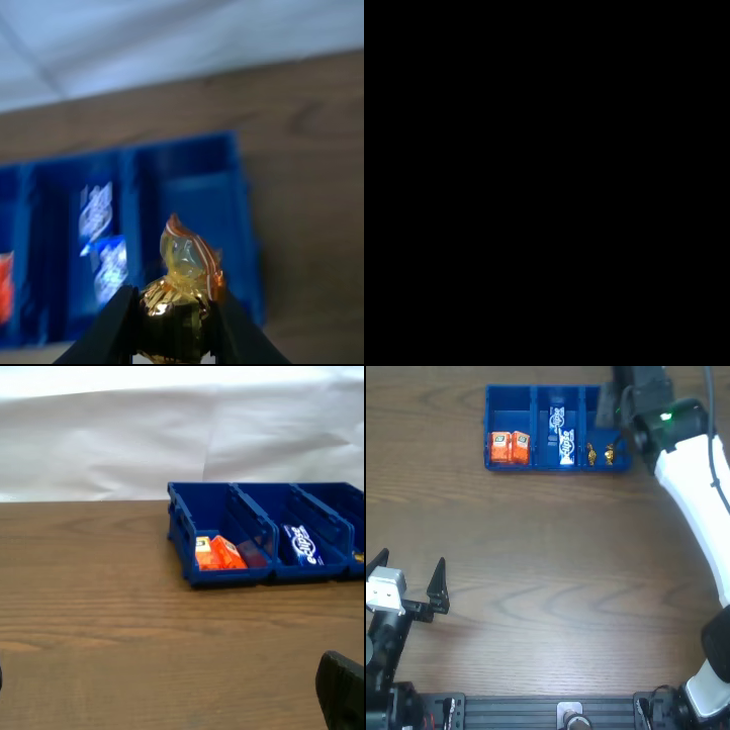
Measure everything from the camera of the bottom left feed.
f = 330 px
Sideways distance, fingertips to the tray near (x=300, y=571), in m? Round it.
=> right 0.16 metres
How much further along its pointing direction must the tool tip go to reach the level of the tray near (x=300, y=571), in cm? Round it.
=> about 28 centimetres
